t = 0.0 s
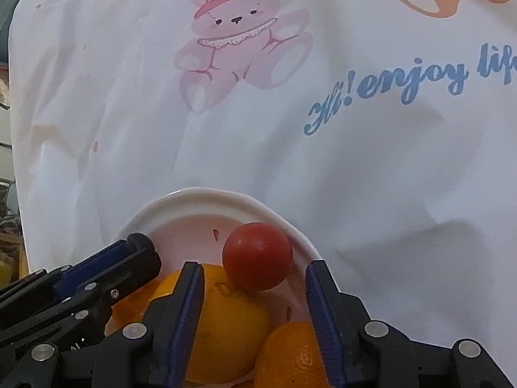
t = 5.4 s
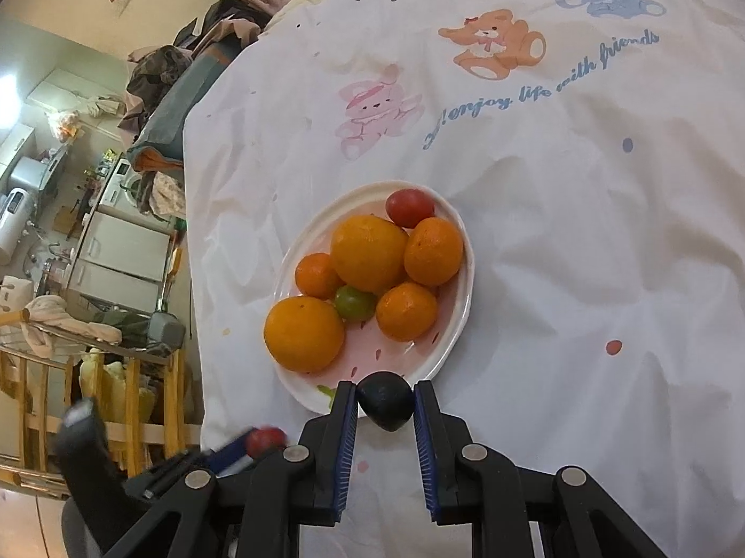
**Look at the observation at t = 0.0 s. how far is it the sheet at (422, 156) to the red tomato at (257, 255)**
Around 8.1 cm

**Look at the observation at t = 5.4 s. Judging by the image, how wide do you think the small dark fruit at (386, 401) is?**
Around 2.3 cm

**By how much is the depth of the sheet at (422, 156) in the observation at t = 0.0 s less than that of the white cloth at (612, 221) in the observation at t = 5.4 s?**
4.4 cm

